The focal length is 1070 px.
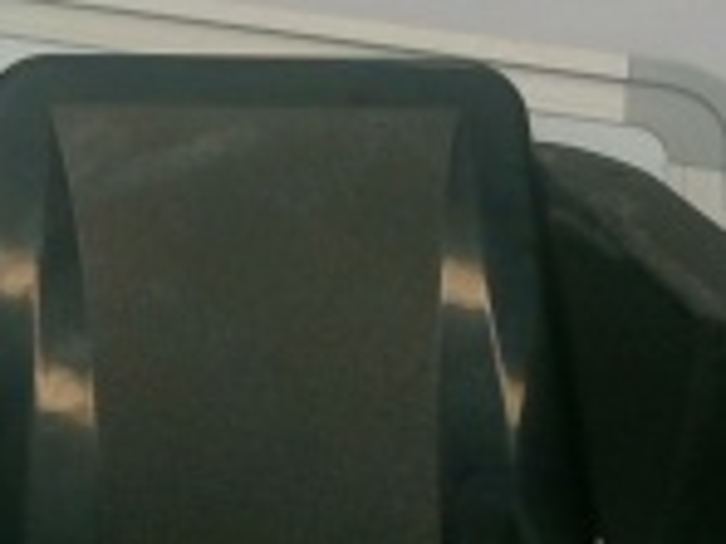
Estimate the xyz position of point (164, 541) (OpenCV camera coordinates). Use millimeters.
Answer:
(-14, 19, 74)

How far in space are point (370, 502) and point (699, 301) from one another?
2.6cm

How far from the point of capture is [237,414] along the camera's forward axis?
78 millimetres

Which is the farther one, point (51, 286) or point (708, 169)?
point (708, 169)

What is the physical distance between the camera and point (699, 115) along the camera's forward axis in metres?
0.22

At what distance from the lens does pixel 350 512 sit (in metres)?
0.08

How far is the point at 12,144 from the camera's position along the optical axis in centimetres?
8.6

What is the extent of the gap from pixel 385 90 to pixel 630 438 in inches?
1.34

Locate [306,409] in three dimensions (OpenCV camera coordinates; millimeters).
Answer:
(-4, 10, 79)

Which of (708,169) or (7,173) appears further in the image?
(708,169)

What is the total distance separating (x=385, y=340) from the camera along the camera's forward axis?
3.27 inches

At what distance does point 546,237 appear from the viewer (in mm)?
92

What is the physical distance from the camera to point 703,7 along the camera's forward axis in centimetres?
25.6

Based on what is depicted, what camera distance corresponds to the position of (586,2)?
254mm

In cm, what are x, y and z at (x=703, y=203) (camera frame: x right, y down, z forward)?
(6.1, -1.3, 21.0)

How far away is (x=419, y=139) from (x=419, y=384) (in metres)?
0.02

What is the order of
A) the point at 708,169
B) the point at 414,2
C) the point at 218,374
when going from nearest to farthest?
the point at 218,374, the point at 708,169, the point at 414,2

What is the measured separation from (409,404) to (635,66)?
6.32 inches

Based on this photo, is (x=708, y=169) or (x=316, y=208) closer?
(x=316, y=208)

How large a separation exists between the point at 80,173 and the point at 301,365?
2.4 centimetres

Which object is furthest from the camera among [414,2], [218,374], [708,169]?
[414,2]

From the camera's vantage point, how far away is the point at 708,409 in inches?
3.04

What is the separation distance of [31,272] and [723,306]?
50 mm
